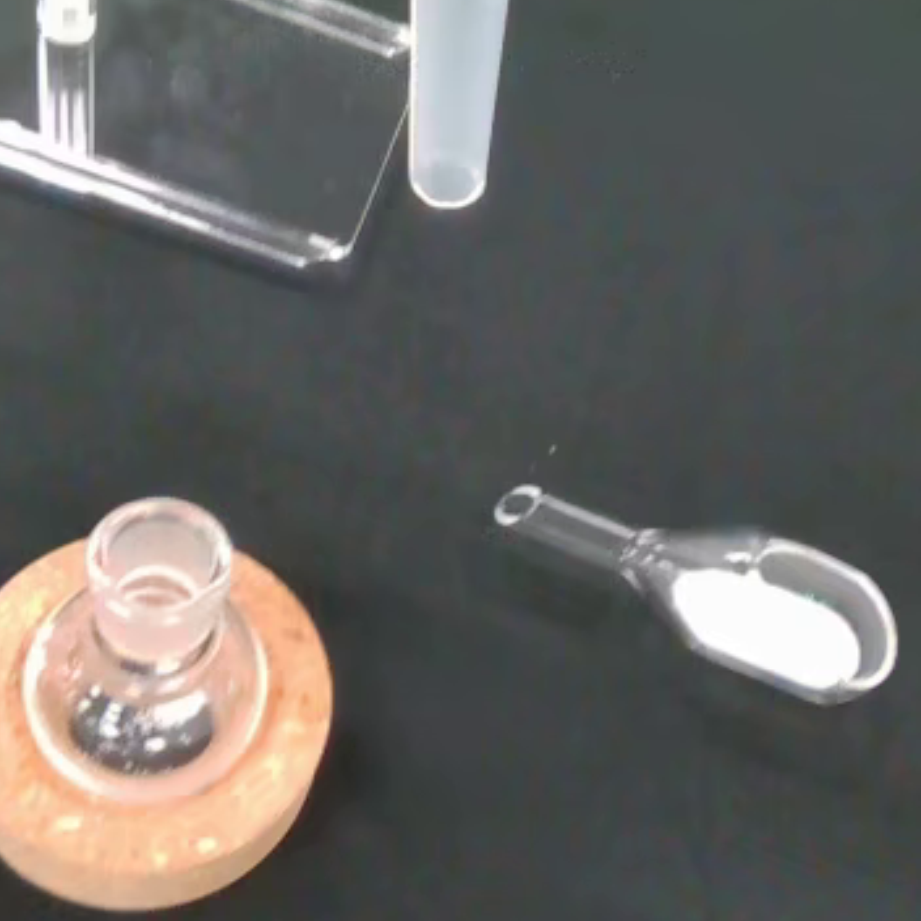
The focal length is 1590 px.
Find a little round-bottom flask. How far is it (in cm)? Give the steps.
Location: (147, 668)
Edge pixels: (25, 690), (248, 623)
Apparent span = sqrt((248 - 25)^2 + (690 - 623)^2) = 233 px
True span ≈ 4.8 cm
Depth = focal length * true span / apparent span = 1590 * 4.8 / 233 = 32.8 cm
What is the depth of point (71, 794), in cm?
32.8
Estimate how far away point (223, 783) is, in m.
0.34
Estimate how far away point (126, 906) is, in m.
0.34
